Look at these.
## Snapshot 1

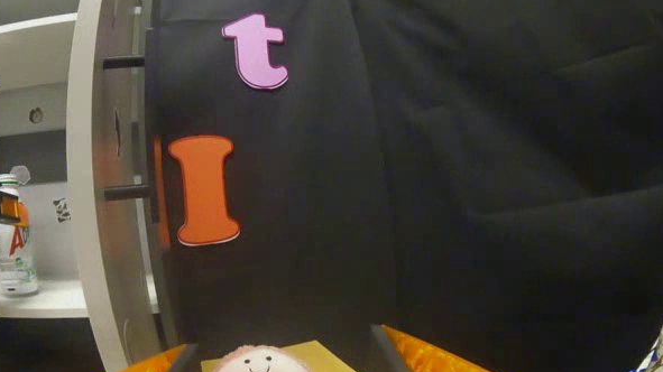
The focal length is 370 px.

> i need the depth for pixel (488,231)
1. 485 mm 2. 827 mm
2
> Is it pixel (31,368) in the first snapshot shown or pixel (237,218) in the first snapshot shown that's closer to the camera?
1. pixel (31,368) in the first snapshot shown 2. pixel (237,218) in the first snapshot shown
1
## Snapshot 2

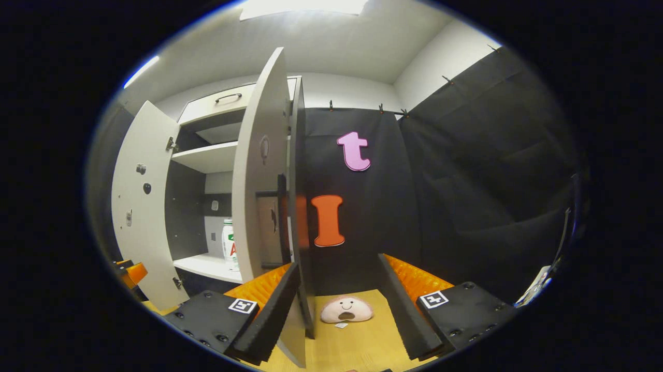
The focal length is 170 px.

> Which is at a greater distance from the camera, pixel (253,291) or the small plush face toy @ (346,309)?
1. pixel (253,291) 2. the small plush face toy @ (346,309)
2
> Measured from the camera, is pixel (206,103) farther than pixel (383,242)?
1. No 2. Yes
1
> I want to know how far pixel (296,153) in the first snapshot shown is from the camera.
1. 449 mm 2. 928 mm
2
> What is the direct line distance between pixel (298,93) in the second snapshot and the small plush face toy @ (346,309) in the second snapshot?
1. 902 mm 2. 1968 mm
1
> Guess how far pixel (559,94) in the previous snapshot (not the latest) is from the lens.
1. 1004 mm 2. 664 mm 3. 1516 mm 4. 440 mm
2
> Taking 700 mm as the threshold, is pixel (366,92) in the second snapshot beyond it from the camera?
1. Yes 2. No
1
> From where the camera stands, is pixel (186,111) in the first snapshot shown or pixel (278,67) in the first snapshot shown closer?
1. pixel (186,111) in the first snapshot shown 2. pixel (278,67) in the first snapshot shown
1
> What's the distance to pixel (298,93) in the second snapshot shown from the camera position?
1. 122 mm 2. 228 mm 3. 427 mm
3
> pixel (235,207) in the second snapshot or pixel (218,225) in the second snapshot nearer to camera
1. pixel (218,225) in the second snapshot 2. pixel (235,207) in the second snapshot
2
